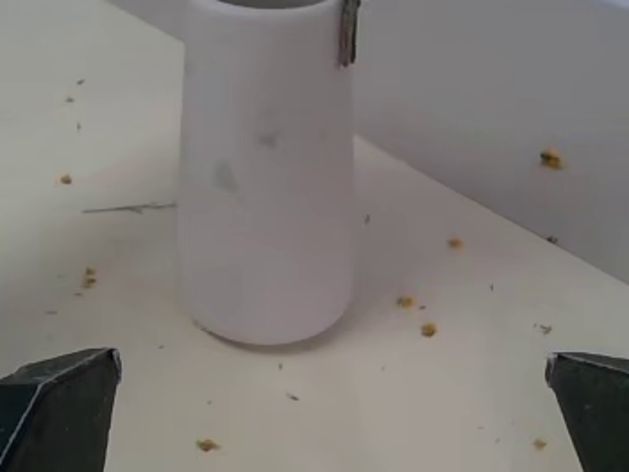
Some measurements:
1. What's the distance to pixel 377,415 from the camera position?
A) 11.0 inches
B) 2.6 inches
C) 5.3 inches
A) 11.0 inches
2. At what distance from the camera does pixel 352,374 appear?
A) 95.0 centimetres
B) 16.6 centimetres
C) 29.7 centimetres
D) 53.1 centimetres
C) 29.7 centimetres
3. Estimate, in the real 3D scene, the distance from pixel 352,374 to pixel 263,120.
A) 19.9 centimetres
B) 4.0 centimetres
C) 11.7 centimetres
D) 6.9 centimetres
C) 11.7 centimetres
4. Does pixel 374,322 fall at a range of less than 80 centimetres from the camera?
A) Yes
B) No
A) Yes
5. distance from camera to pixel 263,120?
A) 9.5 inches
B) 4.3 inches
A) 9.5 inches
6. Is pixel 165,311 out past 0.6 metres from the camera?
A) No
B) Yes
A) No
